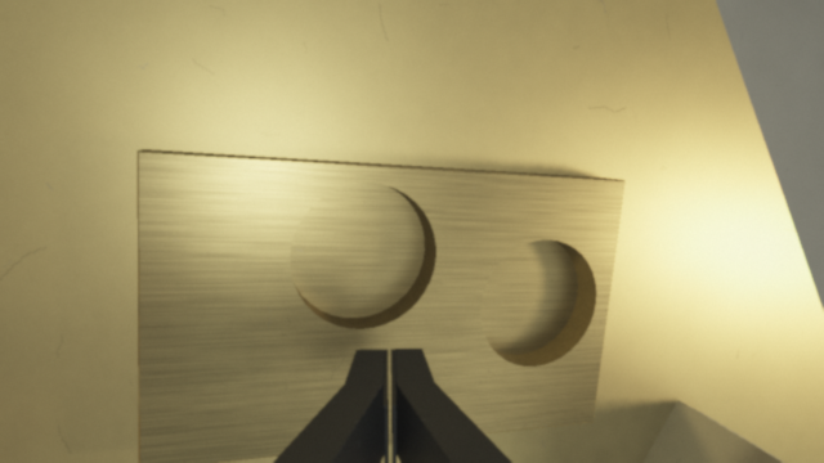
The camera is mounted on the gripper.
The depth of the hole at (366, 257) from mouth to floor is 11 mm.
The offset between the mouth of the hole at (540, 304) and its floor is 11 mm.
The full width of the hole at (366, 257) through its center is 45 mm.
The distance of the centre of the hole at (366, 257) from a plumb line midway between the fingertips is 30 mm.
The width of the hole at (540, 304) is 45 mm.
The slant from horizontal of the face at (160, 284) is 0°.
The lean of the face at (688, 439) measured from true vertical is 0°.
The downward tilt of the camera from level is 69°.
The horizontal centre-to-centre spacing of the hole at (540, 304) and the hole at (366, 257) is 64 mm.
